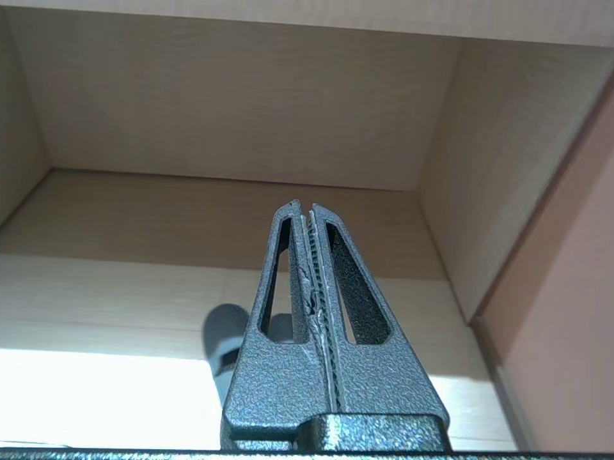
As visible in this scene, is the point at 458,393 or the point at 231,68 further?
the point at 231,68

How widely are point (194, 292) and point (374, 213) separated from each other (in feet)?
1.891

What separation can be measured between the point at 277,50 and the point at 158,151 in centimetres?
46.4

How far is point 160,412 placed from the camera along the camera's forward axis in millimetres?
719

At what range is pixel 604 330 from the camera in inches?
23.68

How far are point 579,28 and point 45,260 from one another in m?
1.113

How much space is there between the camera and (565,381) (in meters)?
0.669

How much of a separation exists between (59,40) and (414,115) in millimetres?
969

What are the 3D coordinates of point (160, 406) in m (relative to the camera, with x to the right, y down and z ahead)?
(-0.266, 0.321, 0.727)

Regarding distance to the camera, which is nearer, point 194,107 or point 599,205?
point 599,205

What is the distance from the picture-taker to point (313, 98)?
1142 millimetres

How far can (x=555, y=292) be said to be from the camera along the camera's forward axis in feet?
2.305

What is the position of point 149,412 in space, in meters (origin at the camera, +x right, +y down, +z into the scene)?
(-0.283, 0.327, 0.717)

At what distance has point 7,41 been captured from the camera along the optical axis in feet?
3.244

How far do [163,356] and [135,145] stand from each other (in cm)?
68.9

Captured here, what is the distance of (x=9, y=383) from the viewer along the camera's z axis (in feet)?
2.362

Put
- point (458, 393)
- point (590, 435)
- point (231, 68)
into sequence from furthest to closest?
point (231, 68), point (458, 393), point (590, 435)

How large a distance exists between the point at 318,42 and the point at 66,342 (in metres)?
0.908

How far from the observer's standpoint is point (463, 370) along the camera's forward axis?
86.0 cm

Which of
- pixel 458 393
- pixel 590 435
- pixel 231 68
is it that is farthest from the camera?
pixel 231 68

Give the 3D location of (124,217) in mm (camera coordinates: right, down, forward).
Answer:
(-506, -35, 1105)

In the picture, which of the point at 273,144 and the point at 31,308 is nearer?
the point at 31,308

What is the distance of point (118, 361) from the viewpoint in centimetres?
78.1
